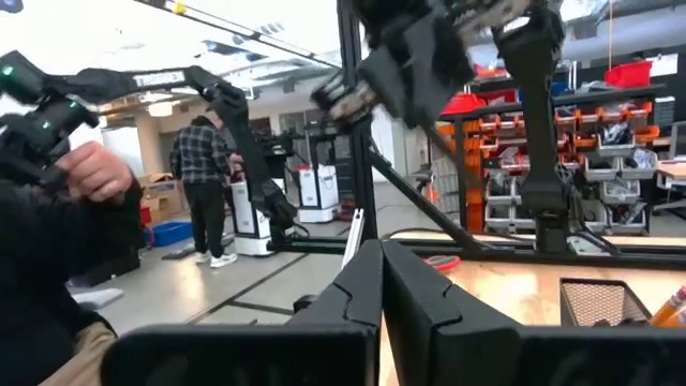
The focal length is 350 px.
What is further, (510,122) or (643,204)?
(510,122)

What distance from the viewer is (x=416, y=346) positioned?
6.6 centimetres

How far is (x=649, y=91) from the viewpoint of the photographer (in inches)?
71.52

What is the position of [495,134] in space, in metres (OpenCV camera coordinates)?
(1.059, -0.416, 2.414)

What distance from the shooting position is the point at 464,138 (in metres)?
2.544

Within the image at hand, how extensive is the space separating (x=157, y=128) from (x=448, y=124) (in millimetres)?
3918

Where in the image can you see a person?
[204, 176]

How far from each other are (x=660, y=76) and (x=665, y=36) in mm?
446

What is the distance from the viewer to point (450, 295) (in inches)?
2.62

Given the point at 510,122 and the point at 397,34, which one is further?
the point at 510,122

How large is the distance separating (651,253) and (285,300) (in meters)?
2.360

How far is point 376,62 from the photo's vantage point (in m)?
0.257

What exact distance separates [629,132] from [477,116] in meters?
0.897

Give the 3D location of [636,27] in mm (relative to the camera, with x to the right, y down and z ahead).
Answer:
(3049, -1744, 3571)

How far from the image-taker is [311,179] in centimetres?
440.1

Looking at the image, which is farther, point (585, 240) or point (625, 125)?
point (625, 125)

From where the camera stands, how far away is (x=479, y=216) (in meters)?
2.443

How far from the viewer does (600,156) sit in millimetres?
1899
